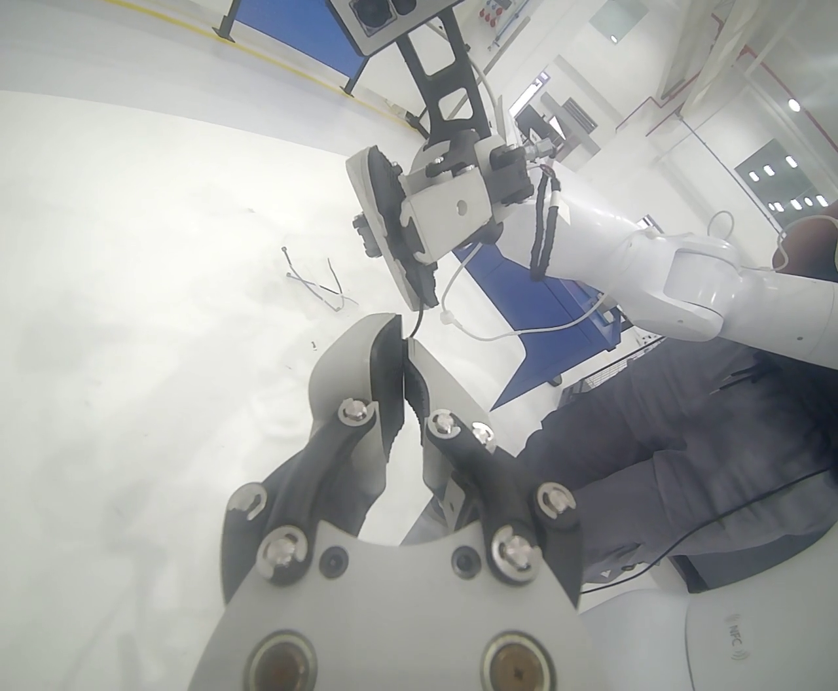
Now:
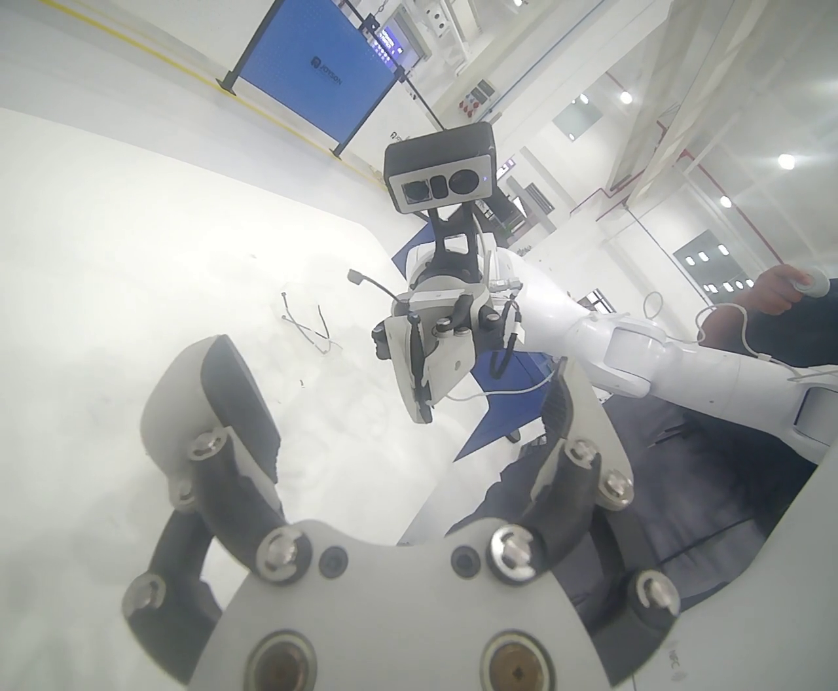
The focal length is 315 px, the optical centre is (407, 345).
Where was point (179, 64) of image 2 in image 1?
[172, 17]
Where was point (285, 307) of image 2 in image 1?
[288, 263]
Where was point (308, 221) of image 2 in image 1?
[310, 164]
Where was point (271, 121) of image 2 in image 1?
[274, 64]
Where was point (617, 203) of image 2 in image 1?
[669, 113]
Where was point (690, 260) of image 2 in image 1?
[754, 176]
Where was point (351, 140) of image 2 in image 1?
[362, 72]
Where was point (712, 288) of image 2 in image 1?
[778, 206]
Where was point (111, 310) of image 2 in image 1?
[90, 286]
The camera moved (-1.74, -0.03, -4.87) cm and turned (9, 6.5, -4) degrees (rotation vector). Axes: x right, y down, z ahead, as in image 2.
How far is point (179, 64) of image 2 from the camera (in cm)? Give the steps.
Match in image 1: (172, 17)
Lens distortion: too large to triangulate
Estimated depth: about 203.4 cm
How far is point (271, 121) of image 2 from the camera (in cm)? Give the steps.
Match in image 1: (274, 64)
Lens distortion: too large to triangulate
Estimated depth: about 278.2 cm
